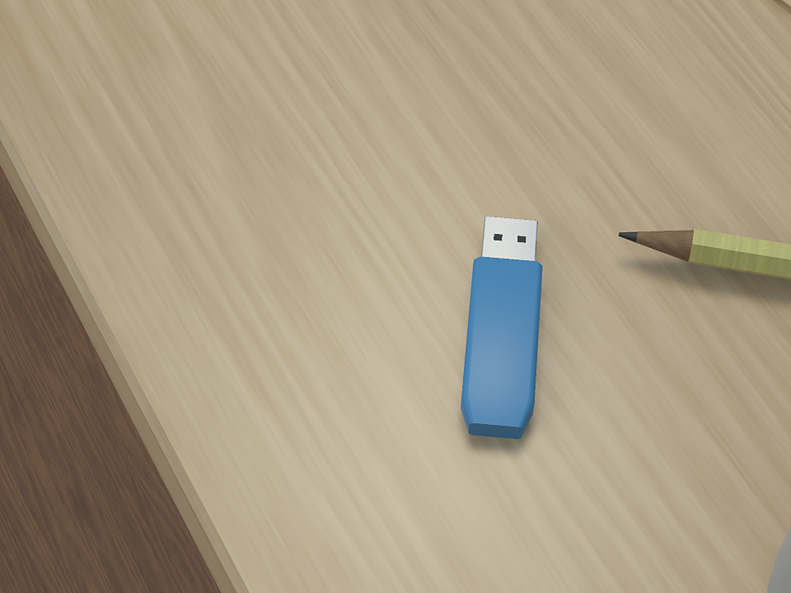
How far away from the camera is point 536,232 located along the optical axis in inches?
14.71

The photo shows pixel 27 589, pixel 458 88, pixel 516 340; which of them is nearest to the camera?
pixel 516 340

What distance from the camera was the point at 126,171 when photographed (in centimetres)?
39.0

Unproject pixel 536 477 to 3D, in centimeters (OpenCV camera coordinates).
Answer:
(2.9, 3.7, 34.6)

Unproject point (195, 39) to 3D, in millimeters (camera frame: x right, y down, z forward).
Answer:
(-49, -63, 413)

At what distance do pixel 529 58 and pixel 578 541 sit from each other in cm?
12.9

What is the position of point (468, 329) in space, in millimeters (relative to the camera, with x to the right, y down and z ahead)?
(16, 7, 359)

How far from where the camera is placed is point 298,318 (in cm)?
36.7

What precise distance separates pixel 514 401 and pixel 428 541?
0.034 m

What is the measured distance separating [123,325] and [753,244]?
139 mm

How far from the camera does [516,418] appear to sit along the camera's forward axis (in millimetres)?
346

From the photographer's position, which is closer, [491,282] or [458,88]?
[491,282]

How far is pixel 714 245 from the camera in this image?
367 mm

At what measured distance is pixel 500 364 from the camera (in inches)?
13.90

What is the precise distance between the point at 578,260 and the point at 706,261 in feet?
0.094

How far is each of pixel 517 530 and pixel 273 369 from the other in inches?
2.50

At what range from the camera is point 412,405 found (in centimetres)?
35.5

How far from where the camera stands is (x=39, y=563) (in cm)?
103.4

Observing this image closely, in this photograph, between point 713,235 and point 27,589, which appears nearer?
point 713,235

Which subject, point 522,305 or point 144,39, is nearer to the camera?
point 522,305

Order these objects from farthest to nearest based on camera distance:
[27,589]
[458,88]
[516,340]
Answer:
1. [27,589]
2. [458,88]
3. [516,340]

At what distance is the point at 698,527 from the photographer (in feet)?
1.116

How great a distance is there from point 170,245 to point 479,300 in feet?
0.235
